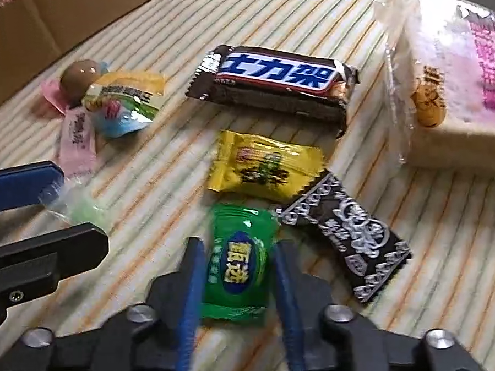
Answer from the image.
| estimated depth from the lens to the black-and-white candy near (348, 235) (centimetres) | 12 |
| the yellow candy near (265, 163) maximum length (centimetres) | 5 |
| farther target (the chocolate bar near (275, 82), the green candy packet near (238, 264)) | chocolate bar |
